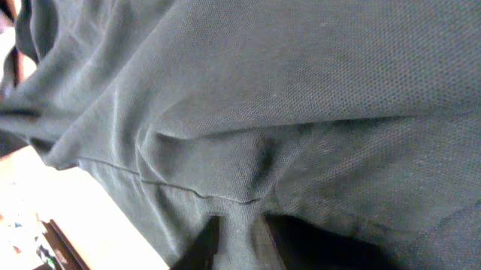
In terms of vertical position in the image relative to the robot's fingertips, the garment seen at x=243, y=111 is further up.
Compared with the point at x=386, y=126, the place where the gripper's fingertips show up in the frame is lower.
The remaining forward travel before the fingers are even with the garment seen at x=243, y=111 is 2.8 cm.
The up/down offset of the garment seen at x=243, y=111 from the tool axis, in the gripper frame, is 3.7 cm up.
